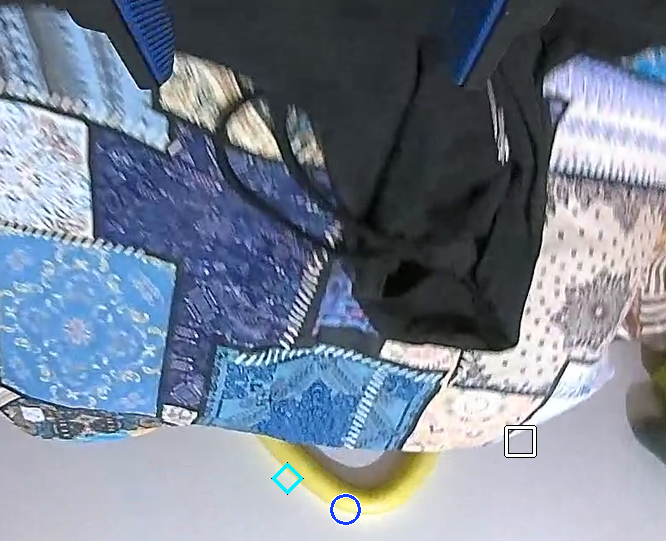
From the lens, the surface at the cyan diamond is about 1.26 m away.
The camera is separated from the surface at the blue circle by 1.21 m.
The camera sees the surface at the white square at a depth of 1.40 m.
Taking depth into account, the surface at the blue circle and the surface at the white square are 0.54 m apart.
